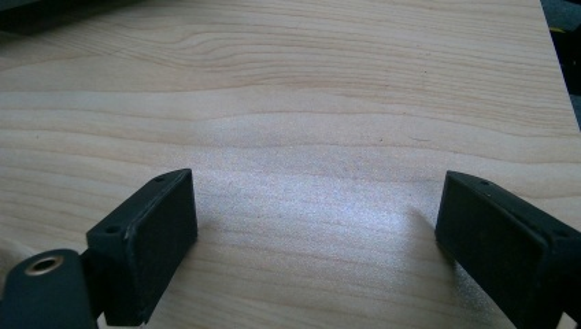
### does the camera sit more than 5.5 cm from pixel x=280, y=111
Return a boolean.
true

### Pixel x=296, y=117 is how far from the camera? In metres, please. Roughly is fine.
The distance between the lens and pixel x=296, y=117 is 0.12 m.

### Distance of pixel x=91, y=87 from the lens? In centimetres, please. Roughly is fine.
In camera coordinates, pixel x=91, y=87 has a depth of 13 cm.

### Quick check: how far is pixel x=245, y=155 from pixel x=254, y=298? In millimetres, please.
The Euclidean distance from pixel x=245, y=155 to pixel x=254, y=298 measures 51 mm.

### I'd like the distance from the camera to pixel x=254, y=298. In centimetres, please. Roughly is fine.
From where the picture was taken, pixel x=254, y=298 is about 9 cm away.

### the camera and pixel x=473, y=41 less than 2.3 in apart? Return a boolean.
false

